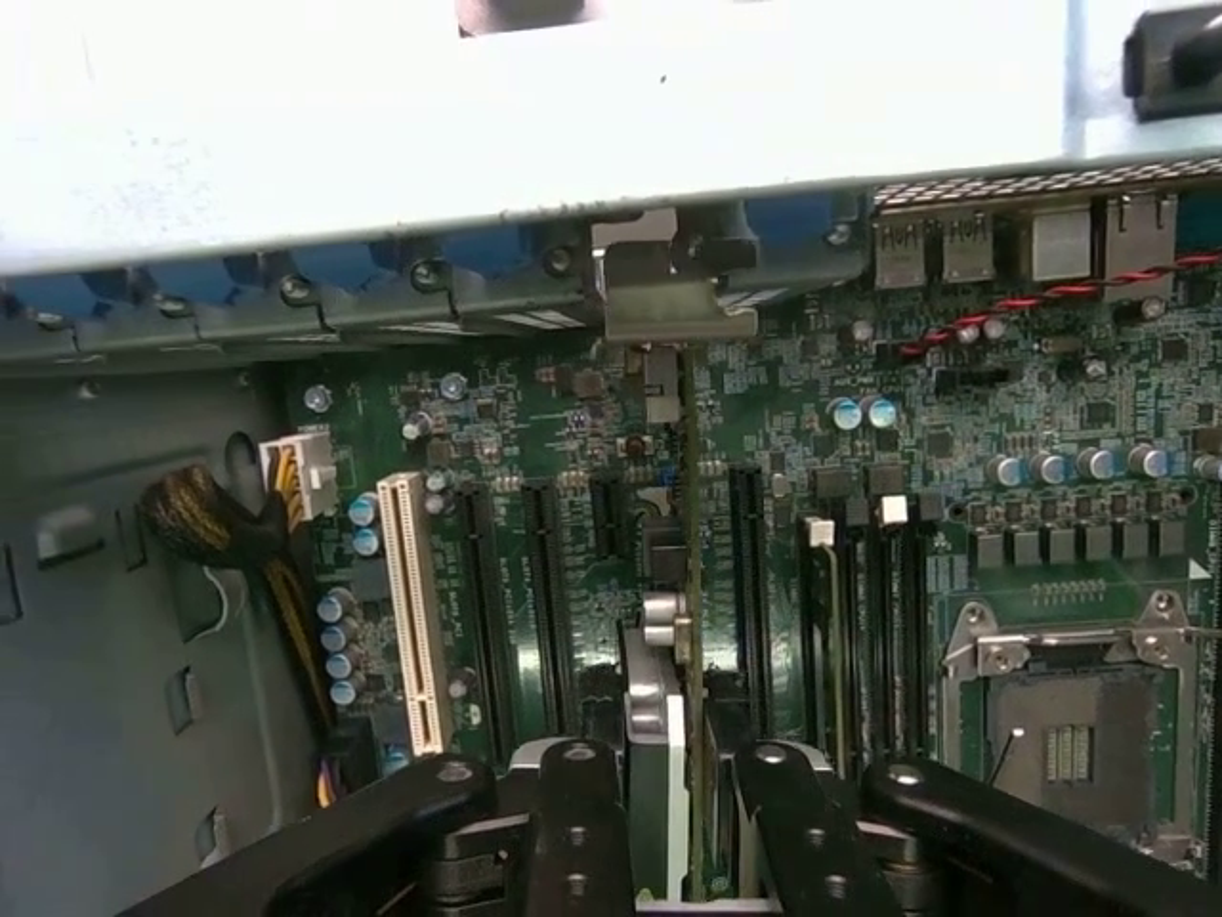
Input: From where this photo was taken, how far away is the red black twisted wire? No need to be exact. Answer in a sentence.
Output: Its depth is about 19 centimeters.
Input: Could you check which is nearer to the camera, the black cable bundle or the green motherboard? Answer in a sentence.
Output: That's the black cable bundle.
